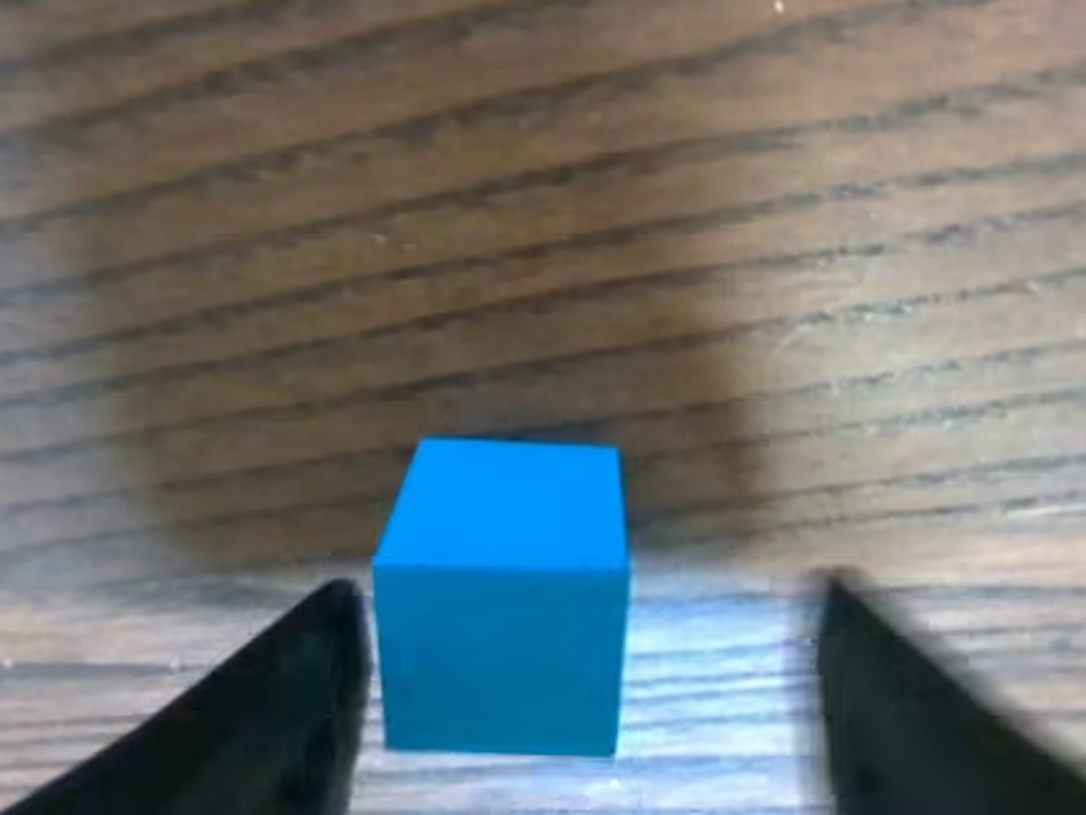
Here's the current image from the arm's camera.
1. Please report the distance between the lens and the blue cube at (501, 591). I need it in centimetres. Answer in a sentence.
Looking through the camera, the blue cube at (501, 591) is about 8 cm away.
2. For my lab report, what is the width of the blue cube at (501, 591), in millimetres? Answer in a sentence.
The real width of the blue cube at (501, 591) is roughly 26 mm.
